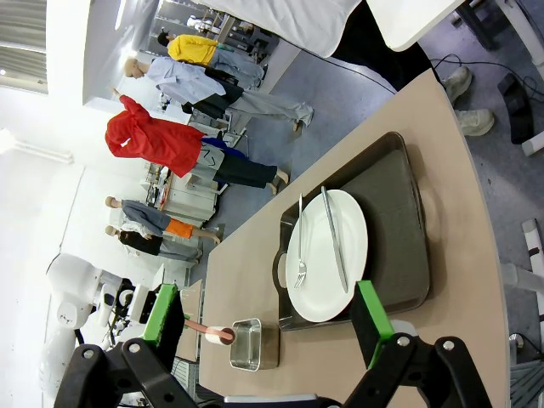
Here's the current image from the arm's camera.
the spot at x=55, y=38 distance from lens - 2.89 metres
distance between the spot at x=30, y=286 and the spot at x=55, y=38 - 3.68 metres
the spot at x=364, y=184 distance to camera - 0.55 metres
